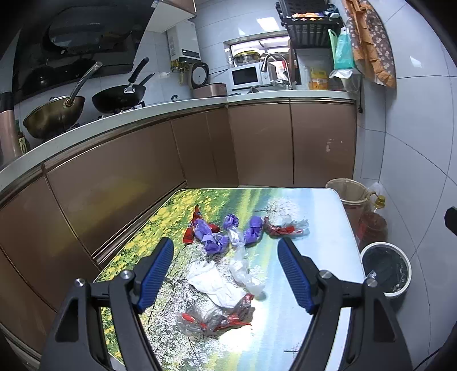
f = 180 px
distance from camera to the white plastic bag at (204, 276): 29.1 centimeters
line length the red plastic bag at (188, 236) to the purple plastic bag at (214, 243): 8.5 centimeters
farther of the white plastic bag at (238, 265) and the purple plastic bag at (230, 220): the purple plastic bag
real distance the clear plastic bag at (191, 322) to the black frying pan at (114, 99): 92.7 centimeters
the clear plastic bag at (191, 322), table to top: 3.4 centimeters
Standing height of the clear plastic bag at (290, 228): 4.0 centimeters
